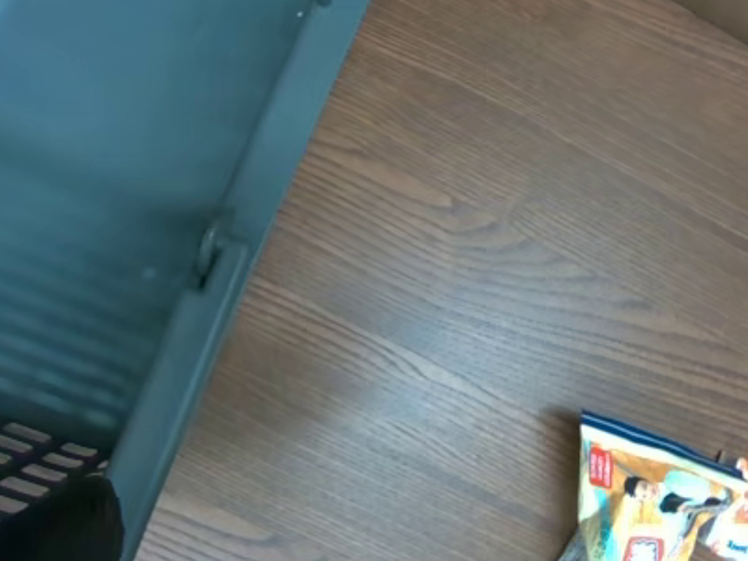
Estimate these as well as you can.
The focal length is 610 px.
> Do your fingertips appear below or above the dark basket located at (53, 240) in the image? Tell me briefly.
In the image, the fingertips are below the dark basket located at (53, 240).
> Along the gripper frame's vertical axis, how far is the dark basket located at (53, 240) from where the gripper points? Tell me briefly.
The gripper should go 7.9 centimeters down.
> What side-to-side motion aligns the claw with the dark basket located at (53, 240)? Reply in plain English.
26.7 centimeters to the left to line up with the dark basket located at (53, 240).
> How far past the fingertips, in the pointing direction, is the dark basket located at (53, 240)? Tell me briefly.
32.8 centimeters ahead.
